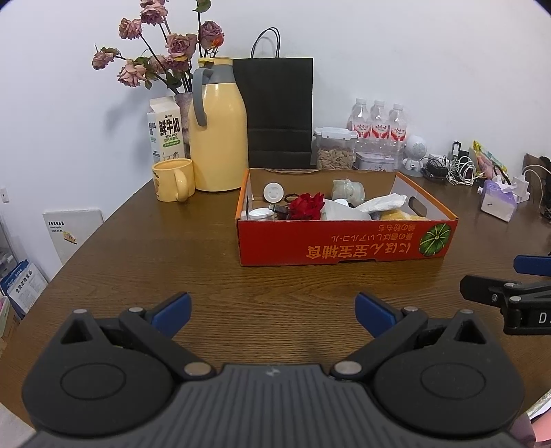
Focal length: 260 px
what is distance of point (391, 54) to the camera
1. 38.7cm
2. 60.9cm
2. 60.9cm
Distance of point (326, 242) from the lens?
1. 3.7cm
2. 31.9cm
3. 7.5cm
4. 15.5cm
2. 31.9cm
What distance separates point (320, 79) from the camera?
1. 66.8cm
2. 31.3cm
1. 66.8cm
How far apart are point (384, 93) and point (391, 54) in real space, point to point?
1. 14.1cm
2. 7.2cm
1. 14.1cm
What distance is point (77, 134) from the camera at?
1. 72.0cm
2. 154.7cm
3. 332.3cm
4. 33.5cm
1. 72.0cm
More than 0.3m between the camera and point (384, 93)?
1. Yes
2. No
1. Yes
